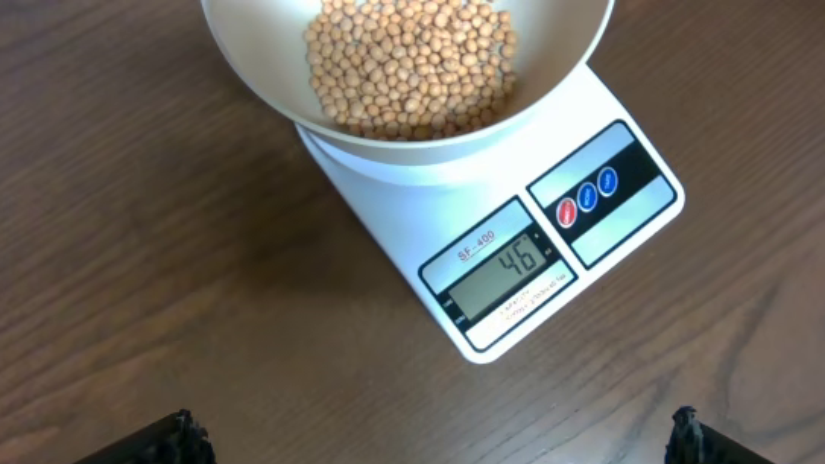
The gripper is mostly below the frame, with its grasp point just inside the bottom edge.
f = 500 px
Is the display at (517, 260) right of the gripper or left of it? right
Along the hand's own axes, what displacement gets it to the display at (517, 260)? 0.040 metres right; 0.035 metres down; 0.165 metres forward
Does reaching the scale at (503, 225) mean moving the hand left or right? right
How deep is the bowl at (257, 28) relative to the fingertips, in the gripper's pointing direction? 0.180 metres
